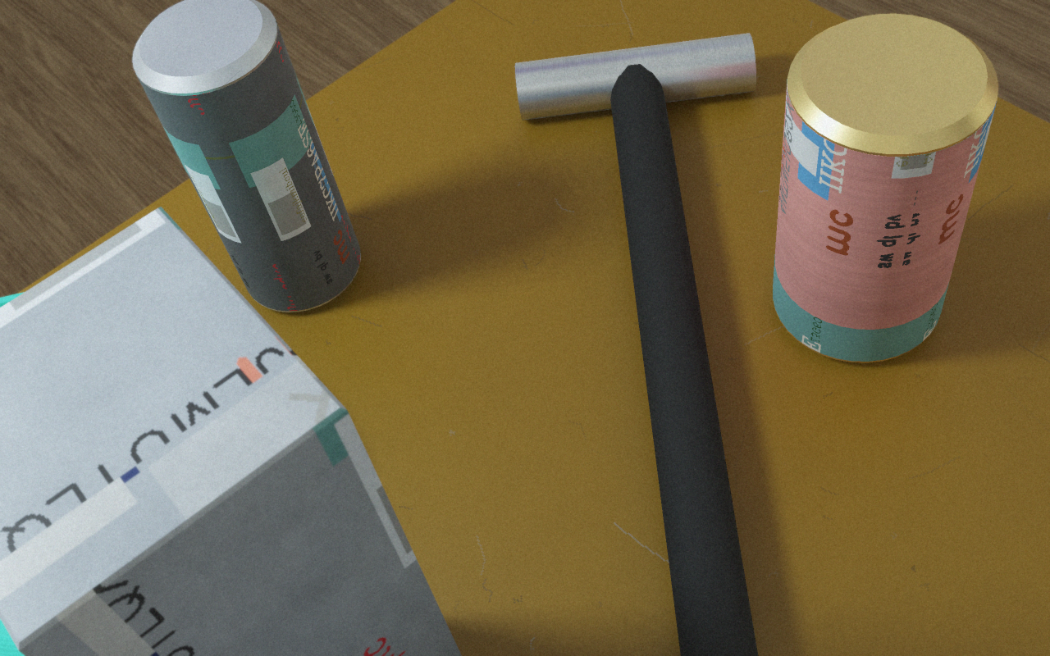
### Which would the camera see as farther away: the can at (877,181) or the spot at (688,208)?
spot at (688,208)

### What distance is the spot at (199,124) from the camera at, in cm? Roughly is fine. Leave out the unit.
41

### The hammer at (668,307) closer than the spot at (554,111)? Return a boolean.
True

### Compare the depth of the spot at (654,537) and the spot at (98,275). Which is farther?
spot at (654,537)

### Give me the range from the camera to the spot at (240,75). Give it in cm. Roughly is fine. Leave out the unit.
40

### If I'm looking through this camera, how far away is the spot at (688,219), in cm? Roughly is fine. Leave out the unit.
51

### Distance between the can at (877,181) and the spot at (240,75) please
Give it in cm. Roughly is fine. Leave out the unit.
22

